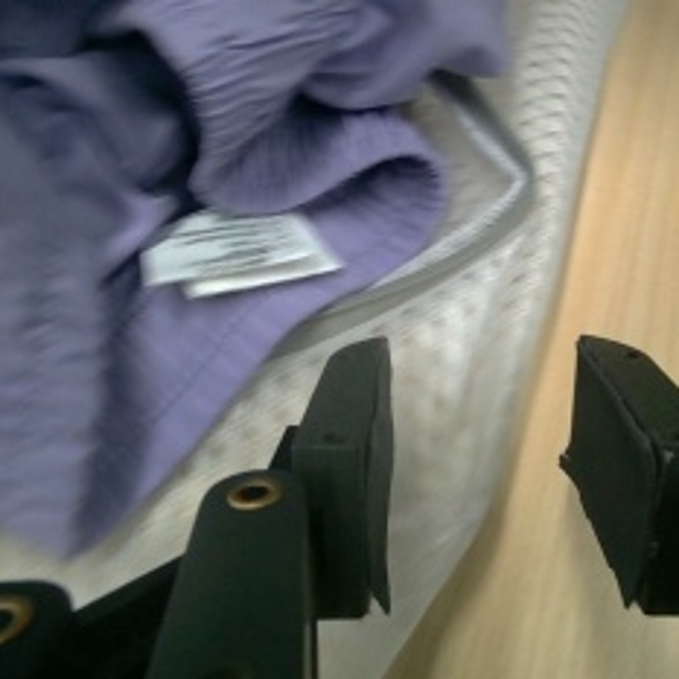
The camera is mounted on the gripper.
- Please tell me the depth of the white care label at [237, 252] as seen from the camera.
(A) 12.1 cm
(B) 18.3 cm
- A
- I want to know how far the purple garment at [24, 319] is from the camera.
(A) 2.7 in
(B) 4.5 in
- B
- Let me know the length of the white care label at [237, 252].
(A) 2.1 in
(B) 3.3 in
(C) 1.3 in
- C
